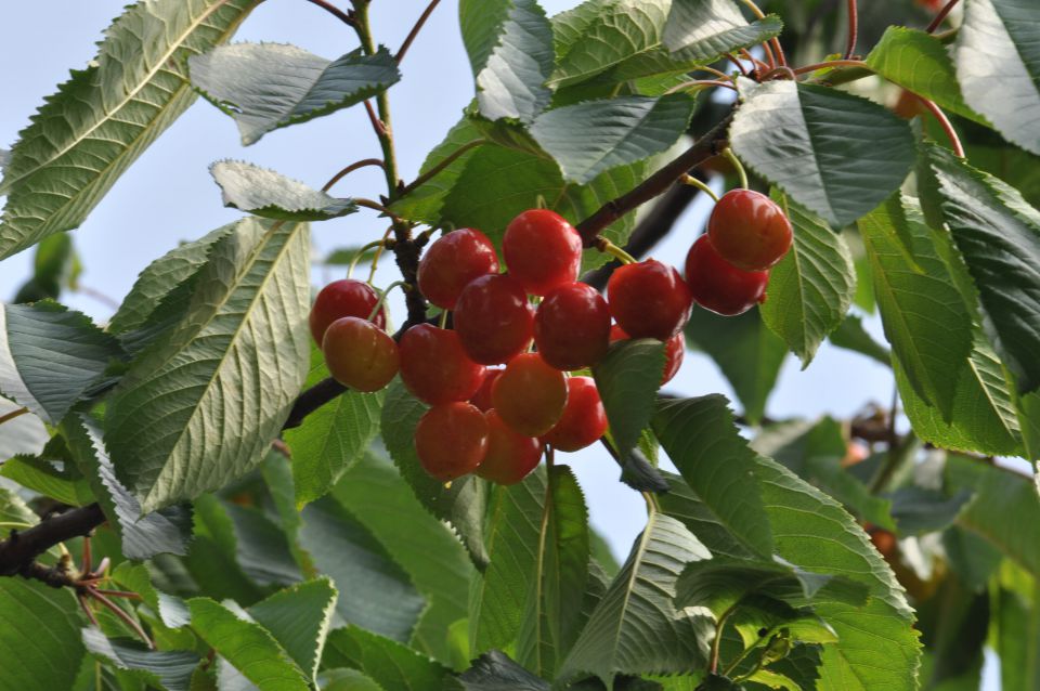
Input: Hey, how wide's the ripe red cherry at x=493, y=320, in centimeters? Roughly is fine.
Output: About 2 cm.
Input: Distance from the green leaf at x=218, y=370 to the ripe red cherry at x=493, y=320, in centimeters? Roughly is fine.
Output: About 7 cm.
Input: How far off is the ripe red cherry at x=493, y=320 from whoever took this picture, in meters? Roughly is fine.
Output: About 0.44 m.
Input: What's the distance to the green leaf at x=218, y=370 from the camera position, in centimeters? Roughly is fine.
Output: About 46 cm.
